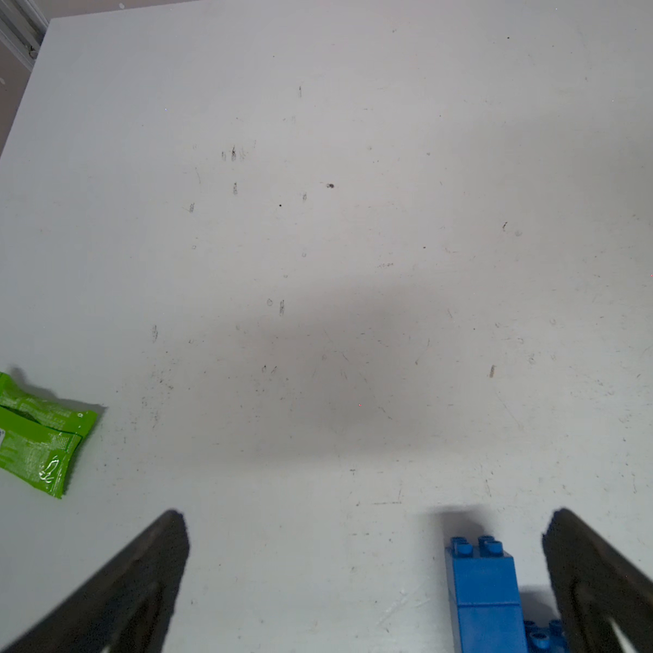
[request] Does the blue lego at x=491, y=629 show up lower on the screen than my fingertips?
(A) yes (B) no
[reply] A
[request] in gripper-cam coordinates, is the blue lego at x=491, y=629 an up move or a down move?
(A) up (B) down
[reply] B
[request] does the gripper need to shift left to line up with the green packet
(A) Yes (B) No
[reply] A
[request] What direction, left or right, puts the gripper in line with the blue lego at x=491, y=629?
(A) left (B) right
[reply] B
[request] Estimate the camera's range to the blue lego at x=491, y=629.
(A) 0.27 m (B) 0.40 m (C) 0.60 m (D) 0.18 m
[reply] D
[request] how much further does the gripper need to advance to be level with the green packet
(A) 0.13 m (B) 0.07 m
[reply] A
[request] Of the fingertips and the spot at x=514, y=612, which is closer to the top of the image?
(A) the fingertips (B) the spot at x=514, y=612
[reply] A
